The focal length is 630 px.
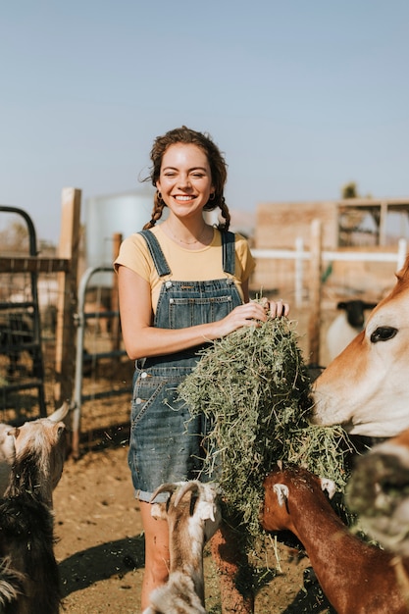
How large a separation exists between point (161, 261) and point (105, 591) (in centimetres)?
245

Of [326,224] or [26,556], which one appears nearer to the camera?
[26,556]

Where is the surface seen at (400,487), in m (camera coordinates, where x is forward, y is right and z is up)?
(1.32, 0.41, -0.38)

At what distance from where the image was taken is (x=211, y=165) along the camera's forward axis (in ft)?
9.96

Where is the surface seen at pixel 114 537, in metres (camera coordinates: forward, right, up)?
(4.94, -0.70, -1.80)

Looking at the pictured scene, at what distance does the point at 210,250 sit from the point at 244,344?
1.99 ft

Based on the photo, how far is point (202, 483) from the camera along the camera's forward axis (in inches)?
109

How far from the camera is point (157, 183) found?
3.13 metres

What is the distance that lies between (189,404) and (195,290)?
0.52 meters

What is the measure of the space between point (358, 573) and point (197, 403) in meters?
0.89

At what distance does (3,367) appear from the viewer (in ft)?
29.7

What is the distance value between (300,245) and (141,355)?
13.9 m

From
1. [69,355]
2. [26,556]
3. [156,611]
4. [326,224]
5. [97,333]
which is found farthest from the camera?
[326,224]

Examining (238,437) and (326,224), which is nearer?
(238,437)

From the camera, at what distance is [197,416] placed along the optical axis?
273 cm

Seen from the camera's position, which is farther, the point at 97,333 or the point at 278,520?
the point at 97,333

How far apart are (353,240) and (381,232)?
6.11 m

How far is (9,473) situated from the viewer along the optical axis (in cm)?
286

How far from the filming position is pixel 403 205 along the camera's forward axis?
28.5 metres

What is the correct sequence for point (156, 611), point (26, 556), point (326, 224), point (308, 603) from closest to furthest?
point (156, 611), point (26, 556), point (308, 603), point (326, 224)

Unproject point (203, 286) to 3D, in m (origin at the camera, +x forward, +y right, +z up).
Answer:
(2.91, 0.00, 0.09)

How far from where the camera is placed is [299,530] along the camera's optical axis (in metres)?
2.50

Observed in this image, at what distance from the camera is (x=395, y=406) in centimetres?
297
